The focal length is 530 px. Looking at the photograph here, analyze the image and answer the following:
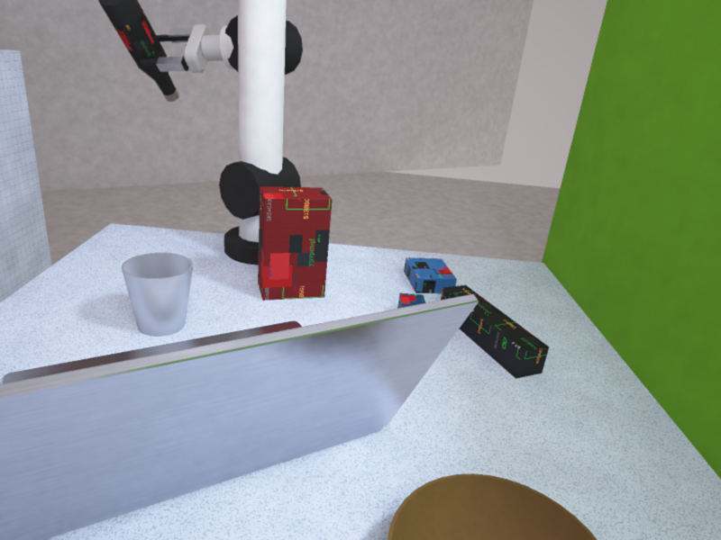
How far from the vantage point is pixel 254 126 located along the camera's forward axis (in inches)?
34.09

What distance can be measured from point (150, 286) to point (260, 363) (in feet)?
1.204

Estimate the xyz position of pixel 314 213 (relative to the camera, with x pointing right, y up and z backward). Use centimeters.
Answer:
(-6.7, 8.3, -78.1)

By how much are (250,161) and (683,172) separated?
2.080ft

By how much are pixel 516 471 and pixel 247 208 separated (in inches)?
23.46

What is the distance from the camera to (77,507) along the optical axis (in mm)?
395

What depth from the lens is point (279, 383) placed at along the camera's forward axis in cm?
37.9

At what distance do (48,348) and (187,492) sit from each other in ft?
1.018

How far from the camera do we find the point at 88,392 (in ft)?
0.946

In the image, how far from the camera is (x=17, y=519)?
0.369 meters

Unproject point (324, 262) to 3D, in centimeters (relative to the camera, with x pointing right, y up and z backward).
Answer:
(-5.5, 1.2, -81.9)

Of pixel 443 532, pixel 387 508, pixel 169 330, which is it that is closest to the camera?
pixel 443 532

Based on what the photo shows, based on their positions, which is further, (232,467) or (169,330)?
(169,330)

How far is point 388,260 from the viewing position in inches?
40.03

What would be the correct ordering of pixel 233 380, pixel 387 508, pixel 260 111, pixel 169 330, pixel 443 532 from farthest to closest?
pixel 260 111 → pixel 169 330 → pixel 387 508 → pixel 443 532 → pixel 233 380

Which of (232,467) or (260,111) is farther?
(260,111)

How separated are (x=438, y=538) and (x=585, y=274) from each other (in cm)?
59.9

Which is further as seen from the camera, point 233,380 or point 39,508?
point 39,508

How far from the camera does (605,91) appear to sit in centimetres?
88.3

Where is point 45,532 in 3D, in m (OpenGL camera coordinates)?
(-0.242, -0.202, -0.405)

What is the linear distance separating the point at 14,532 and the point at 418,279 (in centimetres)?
63.3

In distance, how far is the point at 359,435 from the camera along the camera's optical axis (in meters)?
0.548

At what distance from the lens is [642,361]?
70.7 cm
